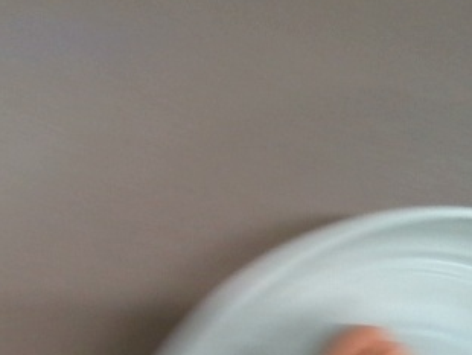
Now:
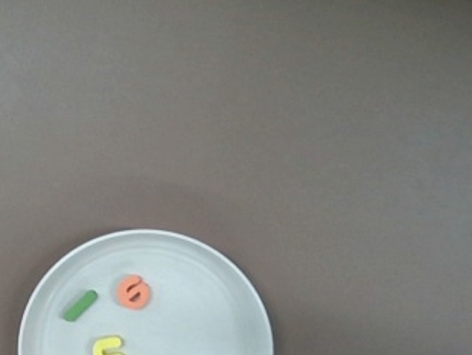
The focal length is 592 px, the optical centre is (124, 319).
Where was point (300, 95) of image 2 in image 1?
out of view
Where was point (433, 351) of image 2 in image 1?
out of view
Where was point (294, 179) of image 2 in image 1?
out of view
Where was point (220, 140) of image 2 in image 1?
out of view
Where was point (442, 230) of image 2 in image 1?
out of view
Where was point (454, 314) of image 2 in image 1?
out of view
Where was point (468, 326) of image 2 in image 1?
out of view
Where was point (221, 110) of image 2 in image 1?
out of view
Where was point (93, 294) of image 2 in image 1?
out of view
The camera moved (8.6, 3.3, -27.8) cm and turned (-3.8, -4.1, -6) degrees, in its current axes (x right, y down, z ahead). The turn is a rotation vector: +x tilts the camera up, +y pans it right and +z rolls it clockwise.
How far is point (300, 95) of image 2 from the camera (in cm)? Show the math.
Match in image 1: out of view, so can't triangulate
Estimated depth ≈ 43.8 cm
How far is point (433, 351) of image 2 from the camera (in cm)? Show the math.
Match in image 1: out of view, so can't triangulate
Estimated depth ≈ 47.7 cm
